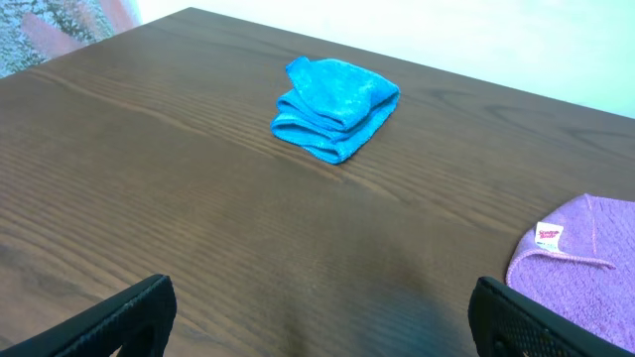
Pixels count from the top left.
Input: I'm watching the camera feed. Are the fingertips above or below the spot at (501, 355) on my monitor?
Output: above
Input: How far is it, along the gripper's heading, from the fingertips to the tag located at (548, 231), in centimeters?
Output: 17.7
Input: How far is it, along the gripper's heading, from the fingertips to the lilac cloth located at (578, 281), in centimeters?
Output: 13.7
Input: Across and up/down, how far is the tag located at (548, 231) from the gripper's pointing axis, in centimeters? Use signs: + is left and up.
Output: [-21.5, -10.4]
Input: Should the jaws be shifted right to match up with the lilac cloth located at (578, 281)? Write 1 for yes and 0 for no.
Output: 1
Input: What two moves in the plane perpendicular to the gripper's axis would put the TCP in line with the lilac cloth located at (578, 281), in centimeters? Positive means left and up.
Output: [-22.3, -12.7]
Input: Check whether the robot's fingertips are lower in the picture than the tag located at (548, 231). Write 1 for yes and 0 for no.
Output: 1
